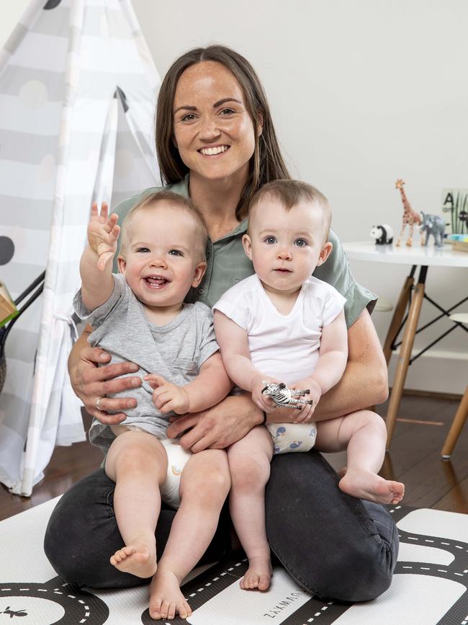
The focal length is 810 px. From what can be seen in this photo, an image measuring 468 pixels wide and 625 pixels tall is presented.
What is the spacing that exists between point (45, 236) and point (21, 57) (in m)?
0.58

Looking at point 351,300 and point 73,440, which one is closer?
point 351,300

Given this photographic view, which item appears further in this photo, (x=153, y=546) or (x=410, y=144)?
(x=410, y=144)

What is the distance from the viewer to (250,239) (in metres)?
1.68

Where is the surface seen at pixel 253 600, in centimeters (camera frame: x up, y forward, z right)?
(-54, 154, 4)

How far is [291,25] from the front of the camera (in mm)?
3611

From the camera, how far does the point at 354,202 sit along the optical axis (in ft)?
11.8

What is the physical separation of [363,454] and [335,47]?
7.97 ft

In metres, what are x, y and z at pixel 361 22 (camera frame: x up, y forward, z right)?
(1.23, 3.47, 0.55)

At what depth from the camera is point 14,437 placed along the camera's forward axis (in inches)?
98.9

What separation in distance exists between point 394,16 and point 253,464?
97.8 inches

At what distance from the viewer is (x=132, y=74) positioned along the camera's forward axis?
2.92 metres

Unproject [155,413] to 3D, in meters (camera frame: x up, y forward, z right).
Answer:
(-0.20, 1.60, -0.16)

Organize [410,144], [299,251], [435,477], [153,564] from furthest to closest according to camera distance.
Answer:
[410,144] → [435,477] → [299,251] → [153,564]

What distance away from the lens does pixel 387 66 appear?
346 centimetres

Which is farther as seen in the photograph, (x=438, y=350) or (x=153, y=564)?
(x=438, y=350)

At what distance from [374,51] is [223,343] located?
2269 mm

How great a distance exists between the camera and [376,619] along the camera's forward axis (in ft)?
4.86

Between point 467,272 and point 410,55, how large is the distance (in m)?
0.94

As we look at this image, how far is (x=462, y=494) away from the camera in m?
2.30

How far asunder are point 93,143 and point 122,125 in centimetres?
29

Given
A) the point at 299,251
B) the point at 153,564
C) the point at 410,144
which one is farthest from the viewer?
the point at 410,144

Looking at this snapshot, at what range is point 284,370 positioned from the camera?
1636 mm
